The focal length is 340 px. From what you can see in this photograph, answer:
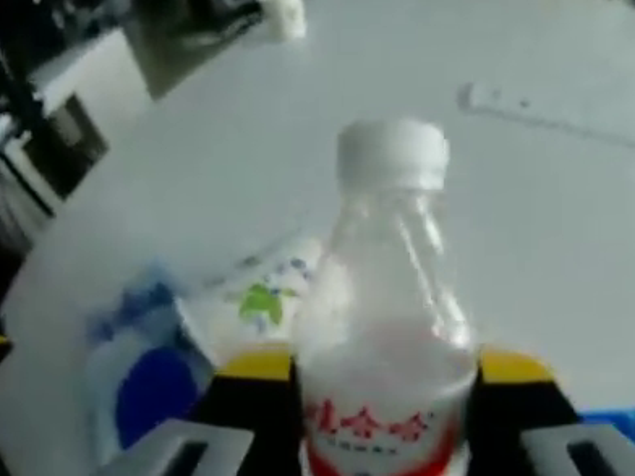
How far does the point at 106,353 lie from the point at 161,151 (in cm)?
25.0

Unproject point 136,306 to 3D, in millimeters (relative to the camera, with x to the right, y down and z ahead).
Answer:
(-135, 53, 228)

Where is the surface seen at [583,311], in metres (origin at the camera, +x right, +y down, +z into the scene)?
(0.157, 0.051, 0.161)

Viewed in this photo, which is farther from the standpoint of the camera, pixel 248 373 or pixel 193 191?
pixel 193 191

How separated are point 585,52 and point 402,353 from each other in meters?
0.49

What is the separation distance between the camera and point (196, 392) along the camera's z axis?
0.624 feet

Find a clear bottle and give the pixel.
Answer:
(383,337)

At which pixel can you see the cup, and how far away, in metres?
[282, 13], 0.459 metres

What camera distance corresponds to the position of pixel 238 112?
0.38 metres

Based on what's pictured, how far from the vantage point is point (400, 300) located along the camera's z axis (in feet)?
0.26

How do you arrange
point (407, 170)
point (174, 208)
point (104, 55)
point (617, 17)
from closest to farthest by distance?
point (407, 170) < point (174, 208) < point (617, 17) < point (104, 55)

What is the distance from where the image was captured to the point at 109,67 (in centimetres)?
137.6

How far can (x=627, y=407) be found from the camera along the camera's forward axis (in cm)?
11.7

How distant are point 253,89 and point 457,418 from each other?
1.402 feet

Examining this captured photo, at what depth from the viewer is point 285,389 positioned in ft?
0.27

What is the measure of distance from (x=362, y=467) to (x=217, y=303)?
10.7 centimetres

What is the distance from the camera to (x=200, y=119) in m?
0.40

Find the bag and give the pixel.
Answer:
(140, 369)

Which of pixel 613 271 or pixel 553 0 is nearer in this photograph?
pixel 613 271

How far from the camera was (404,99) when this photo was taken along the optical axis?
0.32 meters
